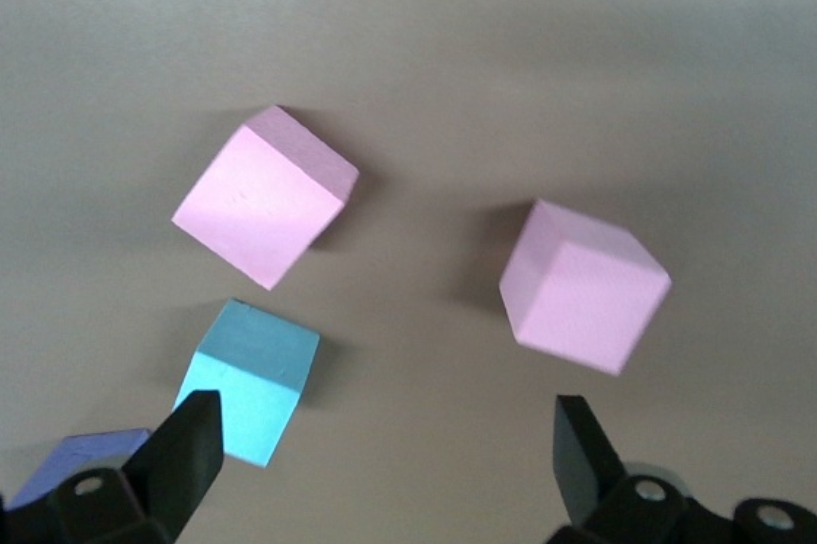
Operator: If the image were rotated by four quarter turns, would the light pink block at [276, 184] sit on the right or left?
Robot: left
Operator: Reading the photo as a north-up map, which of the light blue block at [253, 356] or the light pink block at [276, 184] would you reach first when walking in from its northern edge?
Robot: the light pink block
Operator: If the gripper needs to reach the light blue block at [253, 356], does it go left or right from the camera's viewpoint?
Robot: left
